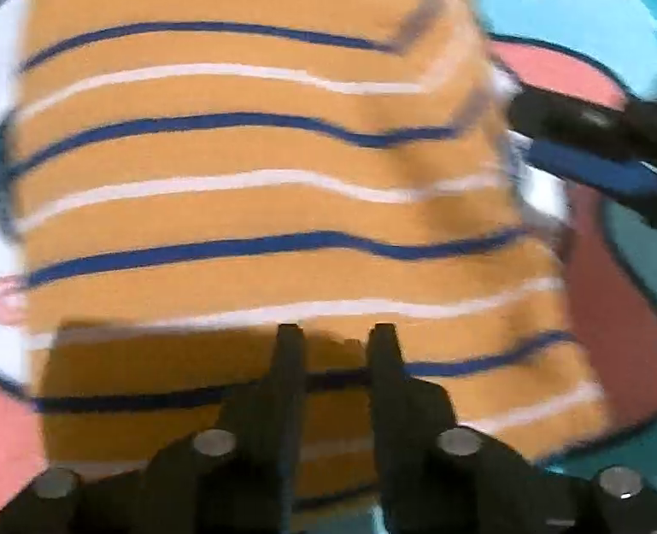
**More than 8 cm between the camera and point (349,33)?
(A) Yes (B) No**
(A) Yes

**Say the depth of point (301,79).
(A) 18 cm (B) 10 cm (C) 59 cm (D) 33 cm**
(A) 18 cm

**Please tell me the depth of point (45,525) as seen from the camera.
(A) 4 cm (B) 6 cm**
(B) 6 cm

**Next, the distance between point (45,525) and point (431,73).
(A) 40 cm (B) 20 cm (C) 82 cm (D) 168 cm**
(B) 20 cm

